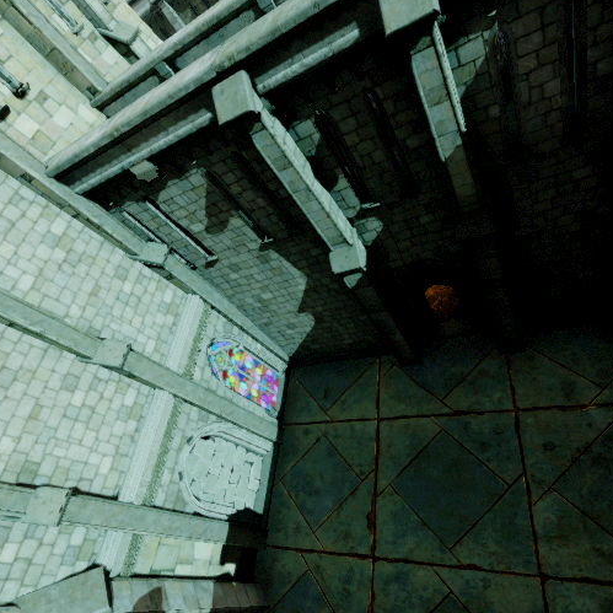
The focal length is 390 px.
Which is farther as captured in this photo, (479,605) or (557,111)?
(479,605)

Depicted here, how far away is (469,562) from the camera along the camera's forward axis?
9.68 meters

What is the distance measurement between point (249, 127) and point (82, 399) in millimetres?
7229

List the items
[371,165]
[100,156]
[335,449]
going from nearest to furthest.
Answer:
[371,165] → [100,156] → [335,449]

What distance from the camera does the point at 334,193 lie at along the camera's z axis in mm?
9284

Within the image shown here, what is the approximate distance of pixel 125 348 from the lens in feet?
32.4

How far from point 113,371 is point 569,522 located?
38.9 feet

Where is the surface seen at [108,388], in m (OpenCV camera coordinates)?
(-4.91, 2.07, 10.00)

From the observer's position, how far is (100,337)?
400 inches

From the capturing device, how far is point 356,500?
39.5 feet

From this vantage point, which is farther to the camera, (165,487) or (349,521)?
(349,521)

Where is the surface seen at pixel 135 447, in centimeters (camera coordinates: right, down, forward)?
(-432, 361, 1012)

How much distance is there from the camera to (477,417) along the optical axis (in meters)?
11.4

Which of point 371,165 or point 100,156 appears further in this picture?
point 100,156

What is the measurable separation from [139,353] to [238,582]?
24.6 ft

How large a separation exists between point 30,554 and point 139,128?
28.9 feet

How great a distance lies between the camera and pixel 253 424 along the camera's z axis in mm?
13509

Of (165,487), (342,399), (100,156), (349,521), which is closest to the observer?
(100,156)

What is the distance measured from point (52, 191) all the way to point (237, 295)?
571 cm

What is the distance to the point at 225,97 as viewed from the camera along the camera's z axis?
716 centimetres

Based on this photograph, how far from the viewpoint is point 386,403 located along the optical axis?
13.2 m

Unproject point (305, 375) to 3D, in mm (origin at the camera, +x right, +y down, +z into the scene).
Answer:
(-22, 2794, 15754)

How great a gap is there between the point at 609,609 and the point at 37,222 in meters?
15.5
